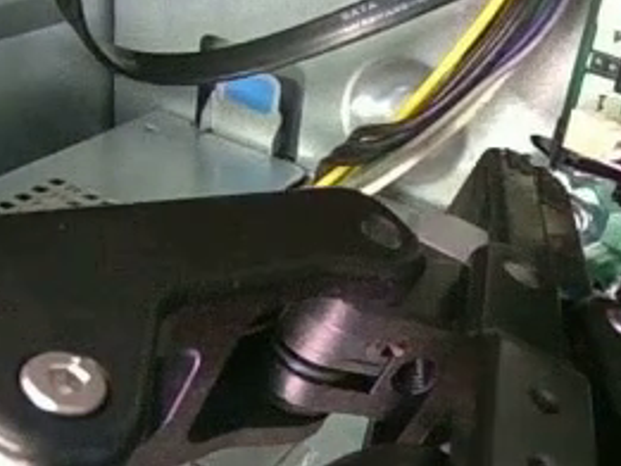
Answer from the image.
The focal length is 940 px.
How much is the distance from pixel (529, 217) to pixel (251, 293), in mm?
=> Around 53 mm
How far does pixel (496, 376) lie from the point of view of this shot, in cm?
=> Around 9.1 cm
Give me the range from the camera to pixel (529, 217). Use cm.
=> Around 13.4 cm
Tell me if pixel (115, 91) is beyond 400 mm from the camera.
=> No
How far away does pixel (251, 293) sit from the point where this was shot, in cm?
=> Around 9.7 cm
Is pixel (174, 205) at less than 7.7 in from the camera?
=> Yes
